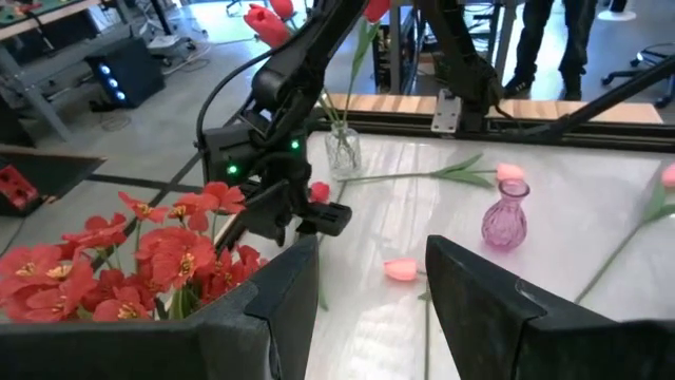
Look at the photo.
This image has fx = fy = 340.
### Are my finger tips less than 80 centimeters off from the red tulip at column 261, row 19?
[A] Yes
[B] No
[A]

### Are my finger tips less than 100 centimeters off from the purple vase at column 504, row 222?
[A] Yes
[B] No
[A]

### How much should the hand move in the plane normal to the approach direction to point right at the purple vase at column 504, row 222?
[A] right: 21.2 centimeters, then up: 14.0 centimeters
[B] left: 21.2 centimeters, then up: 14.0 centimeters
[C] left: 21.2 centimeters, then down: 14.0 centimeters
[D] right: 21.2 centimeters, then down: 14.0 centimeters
[D]

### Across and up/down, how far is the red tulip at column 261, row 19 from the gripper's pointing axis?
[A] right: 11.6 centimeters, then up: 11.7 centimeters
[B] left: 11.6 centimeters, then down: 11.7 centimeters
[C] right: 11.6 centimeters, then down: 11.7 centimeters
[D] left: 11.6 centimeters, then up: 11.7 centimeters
[D]

